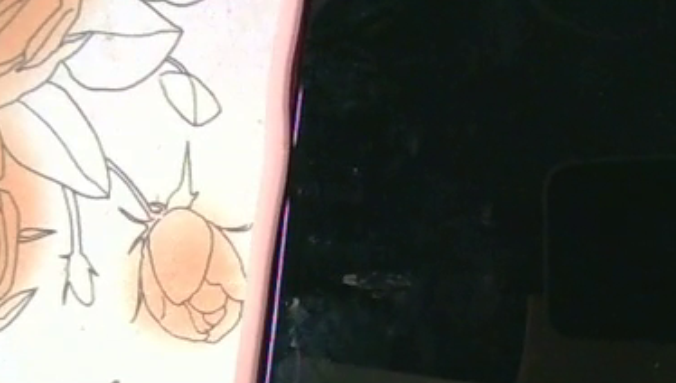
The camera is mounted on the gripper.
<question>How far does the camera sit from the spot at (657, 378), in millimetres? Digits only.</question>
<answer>89</answer>
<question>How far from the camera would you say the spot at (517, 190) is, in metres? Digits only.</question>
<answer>0.097</answer>
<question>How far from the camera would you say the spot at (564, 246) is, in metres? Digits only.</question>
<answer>0.094</answer>
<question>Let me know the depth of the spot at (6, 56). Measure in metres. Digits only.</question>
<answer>0.124</answer>
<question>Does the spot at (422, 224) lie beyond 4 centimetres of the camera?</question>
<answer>yes</answer>
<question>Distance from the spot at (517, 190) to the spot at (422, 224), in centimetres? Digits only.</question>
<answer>1.3</answer>
